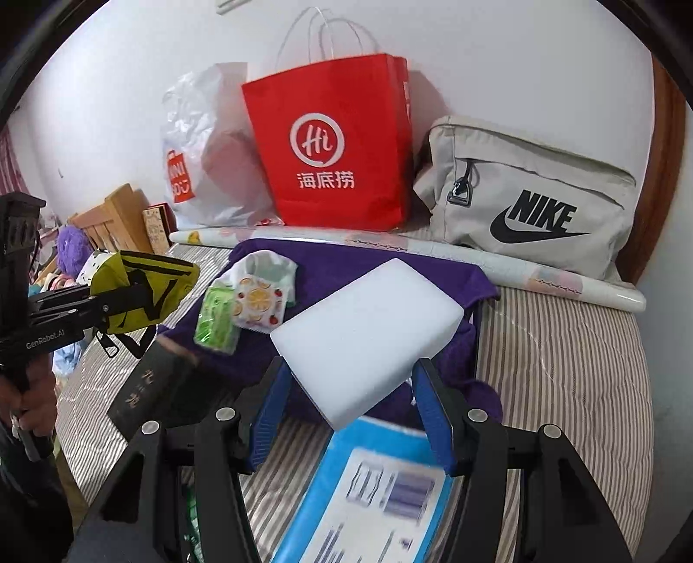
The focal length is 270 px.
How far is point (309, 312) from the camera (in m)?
0.12
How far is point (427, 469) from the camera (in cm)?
13.7
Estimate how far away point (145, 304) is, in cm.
16.5
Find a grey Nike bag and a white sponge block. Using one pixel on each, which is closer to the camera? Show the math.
Grey Nike bag: at (497, 190), depth ≈ 27.6 cm
White sponge block: at (352, 347), depth ≈ 10.6 cm
Depths: 10.6 < 27.6
Closer: white sponge block
